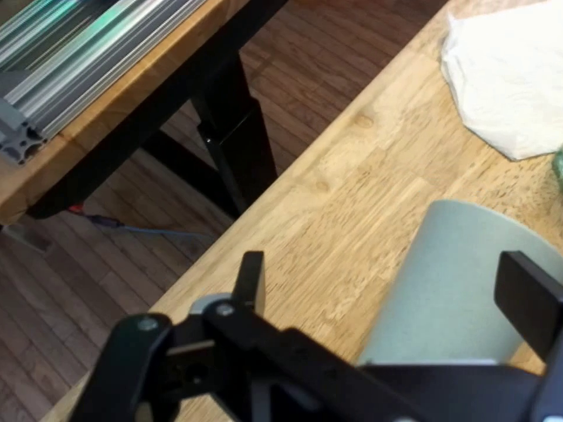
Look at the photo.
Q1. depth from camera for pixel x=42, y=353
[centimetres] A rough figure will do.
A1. around 127 centimetres

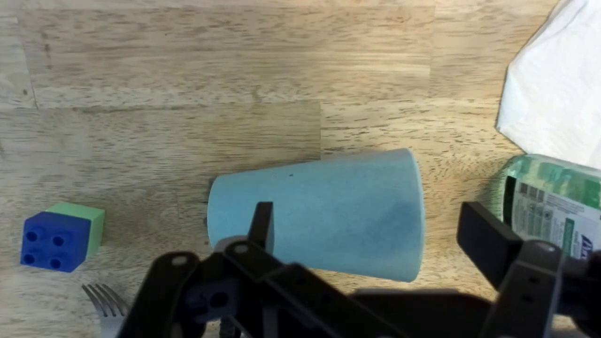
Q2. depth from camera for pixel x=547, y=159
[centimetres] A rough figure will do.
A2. around 25 centimetres

